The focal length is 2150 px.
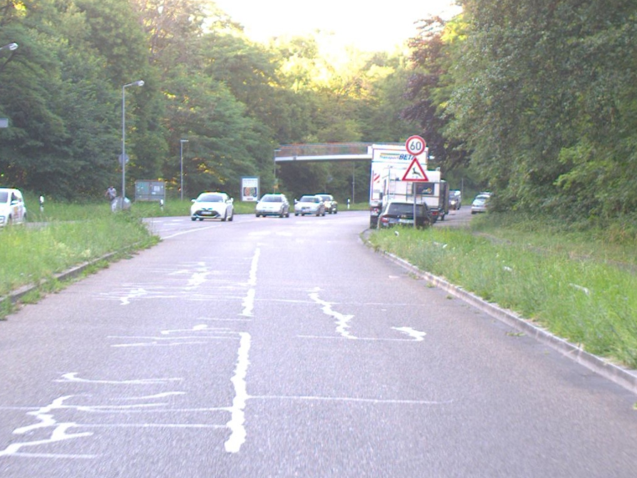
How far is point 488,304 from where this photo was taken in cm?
2907

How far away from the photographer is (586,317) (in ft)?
70.7

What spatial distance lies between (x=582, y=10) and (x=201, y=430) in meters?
29.2

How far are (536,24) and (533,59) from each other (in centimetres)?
155

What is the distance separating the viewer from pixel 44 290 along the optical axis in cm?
2788

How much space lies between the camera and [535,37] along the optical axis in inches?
1645

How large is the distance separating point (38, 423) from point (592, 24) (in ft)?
95.4

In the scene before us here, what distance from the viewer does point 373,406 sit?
15.0 meters

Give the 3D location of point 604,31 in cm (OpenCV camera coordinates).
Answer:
(561, -405, 4219)

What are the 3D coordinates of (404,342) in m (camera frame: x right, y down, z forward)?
(0.86, 1.03, 21.46)

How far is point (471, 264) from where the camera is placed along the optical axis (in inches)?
1316

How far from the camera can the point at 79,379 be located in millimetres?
16620

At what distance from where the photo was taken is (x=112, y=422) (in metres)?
13.7

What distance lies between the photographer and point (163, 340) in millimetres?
21100

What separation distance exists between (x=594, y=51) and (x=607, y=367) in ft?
75.1

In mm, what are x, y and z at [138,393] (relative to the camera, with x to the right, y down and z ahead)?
(-1308, 1119, 15615)

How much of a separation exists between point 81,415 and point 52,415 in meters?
0.19
